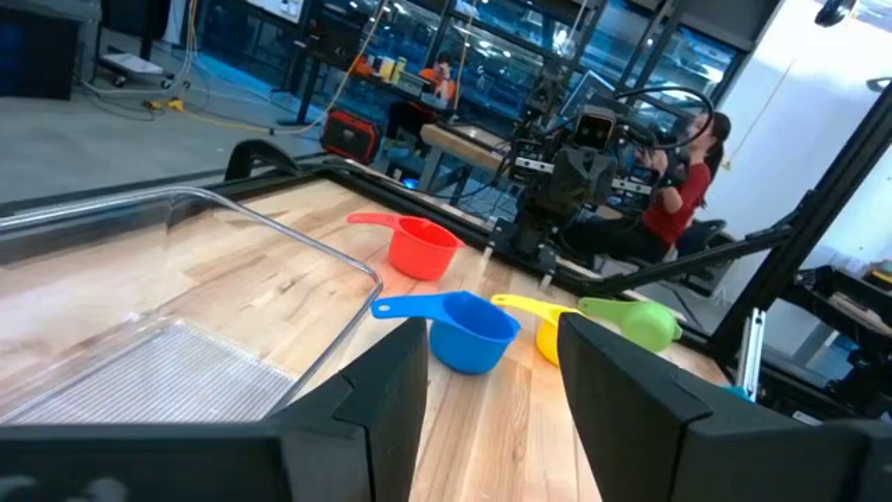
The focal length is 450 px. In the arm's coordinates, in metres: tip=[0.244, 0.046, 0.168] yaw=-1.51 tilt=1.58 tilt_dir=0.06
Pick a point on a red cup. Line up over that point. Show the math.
Red cup: at (425, 244)
Where the gripper would land: below the image
Offset right in the image ≈ 0.007 m
Offset up in the image ≈ 0.419 m
Image right, in the arm's axes = (cos(yaw), sin(yaw)) = (cos(-1.51), sin(-1.51)) = (0.061, -0.998)
Image up, in the arm's axes = (-sin(yaw), cos(yaw)) = (0.998, 0.061)
Move = offset right * image right + offset up * image up = 0.007 * (0.061, -0.998) + 0.419 * (0.998, 0.061) = (0.419, 0.019) m
Goal = tip + move = (0.244, 0.046) + (0.419, 0.019) = (0.663, 0.065) m
Length of the move = sqrt(0.419^2 + 0.019^2) = 0.419 m
Already lined up (within 0.02 m)? 0.419 >= 0.02, so no
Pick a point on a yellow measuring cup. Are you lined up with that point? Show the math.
Yellow measuring cup: at (547, 311)
Where the gripper would land: below the image
Offset right in the image ≈ 0.159 m
Offset up in the image ≈ 0.364 m
Image right, in the arm's axes = (cos(yaw), sin(yaw)) = (cos(-1.51), sin(-1.51)) = (0.061, -0.998)
Image up, in the arm's axes = (-sin(yaw), cos(yaw)) = (0.998, 0.061)
Move = offset right * image right + offset up * image up = 0.159 * (0.061, -0.998) + 0.364 * (0.998, 0.061) = (0.373, -0.136) m
Goal = tip + move = (0.244, 0.046) + (0.373, -0.136) = (0.617, -0.090) m
Length of the move = sqrt(0.373^2 + (-0.136)^2) = 0.397 m
Lined up (within 0.02 m)? 0.397 >= 0.02, so no
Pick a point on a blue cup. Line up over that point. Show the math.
Blue cup: at (453, 314)
Where the gripper would land: below the image
Offset right in the image ≈ 0.053 m
Offset up in the image ≈ 0.308 m
Image right, in the arm's axes = (cos(yaw), sin(yaw)) = (cos(-1.51), sin(-1.51)) = (0.061, -0.998)
Image up, in the arm's axes = (-sin(yaw), cos(yaw)) = (0.998, 0.061)
Move = offset right * image right + offset up * image up = 0.053 * (0.061, -0.998) + 0.308 * (0.998, 0.061) = (0.311, -0.034) m
Goal = tip + move = (0.244, 0.046) + (0.311, -0.034) = (0.555, 0.012) m
Length of the move = sqrt(0.311^2 + (-0.034)^2) = 0.313 m
Already lined up (within 0.02 m)? 0.313 >= 0.02, so no
